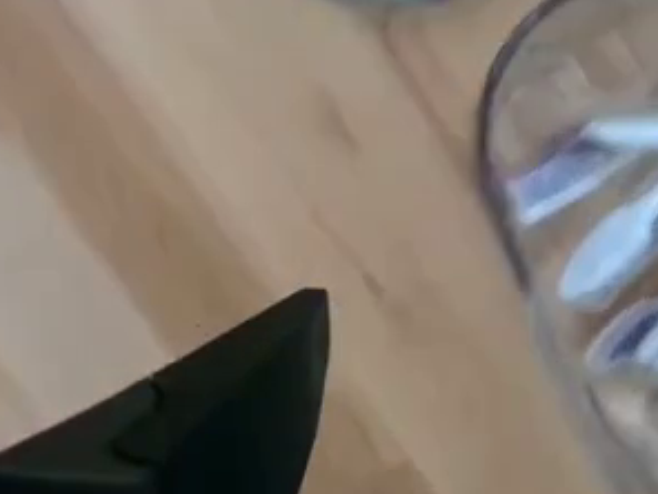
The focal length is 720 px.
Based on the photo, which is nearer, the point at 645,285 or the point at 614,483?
the point at 645,285

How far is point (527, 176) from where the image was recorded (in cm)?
22.4

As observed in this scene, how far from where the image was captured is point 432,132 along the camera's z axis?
0.23 metres

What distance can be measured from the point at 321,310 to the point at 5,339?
0.17 metres

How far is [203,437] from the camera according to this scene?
7.0 cm

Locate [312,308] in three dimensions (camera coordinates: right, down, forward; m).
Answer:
(-0.002, 0.008, 0.101)

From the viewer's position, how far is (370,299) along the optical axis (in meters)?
0.24

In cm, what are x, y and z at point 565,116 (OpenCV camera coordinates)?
(7.7, -4.2, 22.3)

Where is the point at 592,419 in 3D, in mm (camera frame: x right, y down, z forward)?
(89, 59, 238)

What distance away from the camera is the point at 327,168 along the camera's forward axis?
0.23 m

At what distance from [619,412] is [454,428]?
5.6cm

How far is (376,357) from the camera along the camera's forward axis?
24.0cm

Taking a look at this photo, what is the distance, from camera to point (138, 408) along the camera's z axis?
73mm

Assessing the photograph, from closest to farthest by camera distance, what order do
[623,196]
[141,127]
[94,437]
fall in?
[94,437] < [623,196] < [141,127]

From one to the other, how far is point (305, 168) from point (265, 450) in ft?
0.51

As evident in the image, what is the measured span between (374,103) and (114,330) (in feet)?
0.36

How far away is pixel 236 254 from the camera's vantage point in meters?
0.24

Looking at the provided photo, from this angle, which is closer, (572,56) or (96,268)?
(572,56)

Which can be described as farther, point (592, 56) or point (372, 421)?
point (372, 421)

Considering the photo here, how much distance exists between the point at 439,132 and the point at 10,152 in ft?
0.43

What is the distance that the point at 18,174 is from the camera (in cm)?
23.9

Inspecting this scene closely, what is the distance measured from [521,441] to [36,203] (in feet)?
0.57

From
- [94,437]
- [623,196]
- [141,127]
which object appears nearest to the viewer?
[94,437]
